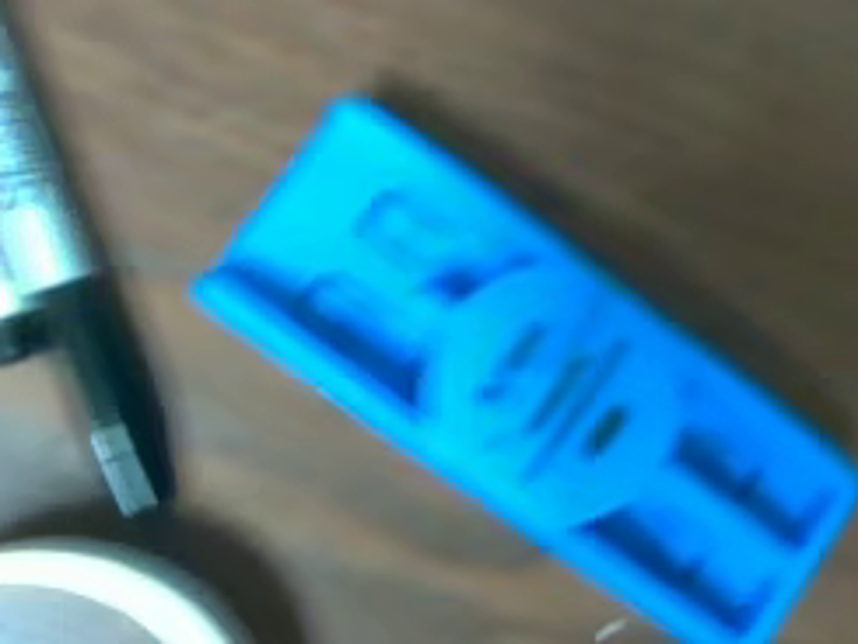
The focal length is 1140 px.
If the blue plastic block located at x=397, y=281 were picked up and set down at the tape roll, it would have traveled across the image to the left.
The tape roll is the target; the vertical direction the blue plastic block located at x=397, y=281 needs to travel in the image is down.
